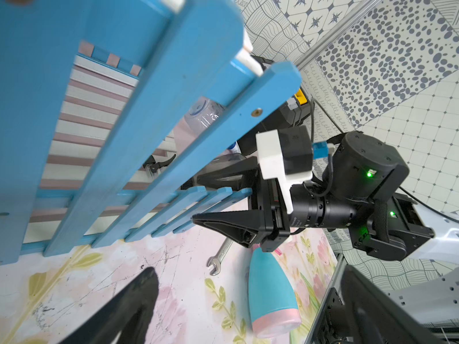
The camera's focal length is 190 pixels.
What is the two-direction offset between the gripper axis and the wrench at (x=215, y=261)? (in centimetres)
6.2 cm left and 21.6 cm down.
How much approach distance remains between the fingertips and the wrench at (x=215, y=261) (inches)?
7.2 in.
